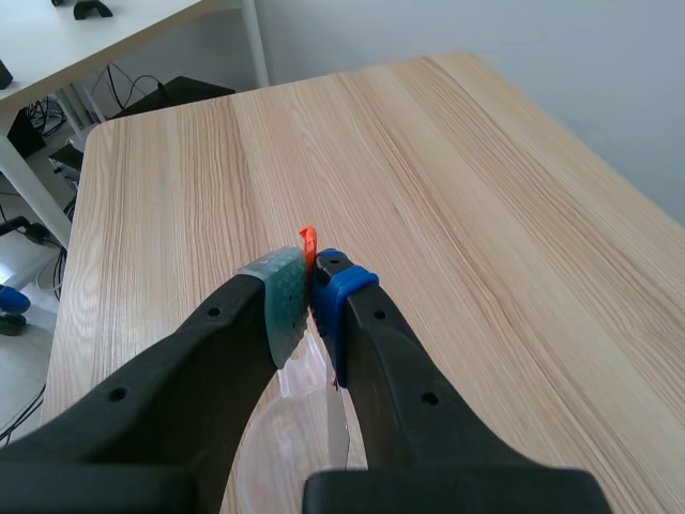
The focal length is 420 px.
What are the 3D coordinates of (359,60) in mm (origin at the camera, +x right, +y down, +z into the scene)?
(22, -445, 954)

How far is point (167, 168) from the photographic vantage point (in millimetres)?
507

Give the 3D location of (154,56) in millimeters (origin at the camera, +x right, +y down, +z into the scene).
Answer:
(-533, -544, 1134)

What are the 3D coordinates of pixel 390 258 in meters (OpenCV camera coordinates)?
(0.039, 0.004, 0.401)

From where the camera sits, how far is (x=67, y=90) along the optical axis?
0.866m

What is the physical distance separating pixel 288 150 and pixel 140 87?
875mm

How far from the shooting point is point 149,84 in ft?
3.750

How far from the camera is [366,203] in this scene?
0.453 m

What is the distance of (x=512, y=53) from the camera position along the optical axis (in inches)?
30.50

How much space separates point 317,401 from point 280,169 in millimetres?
284

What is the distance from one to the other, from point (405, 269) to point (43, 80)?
680 millimetres

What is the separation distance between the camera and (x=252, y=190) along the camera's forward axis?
0.475 meters

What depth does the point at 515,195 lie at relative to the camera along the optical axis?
450mm

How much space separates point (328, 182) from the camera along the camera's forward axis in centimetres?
47.7

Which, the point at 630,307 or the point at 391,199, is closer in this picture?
the point at 630,307

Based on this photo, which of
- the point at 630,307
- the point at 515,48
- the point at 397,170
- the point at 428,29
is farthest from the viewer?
the point at 428,29

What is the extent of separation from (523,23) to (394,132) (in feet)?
1.337

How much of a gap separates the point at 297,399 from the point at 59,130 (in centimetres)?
202.1

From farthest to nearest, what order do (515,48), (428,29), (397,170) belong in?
(428,29) → (515,48) → (397,170)

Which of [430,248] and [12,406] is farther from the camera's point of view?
[12,406]

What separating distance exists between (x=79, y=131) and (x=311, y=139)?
0.680 metres

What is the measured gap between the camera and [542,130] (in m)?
0.524

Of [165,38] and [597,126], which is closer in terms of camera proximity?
[597,126]
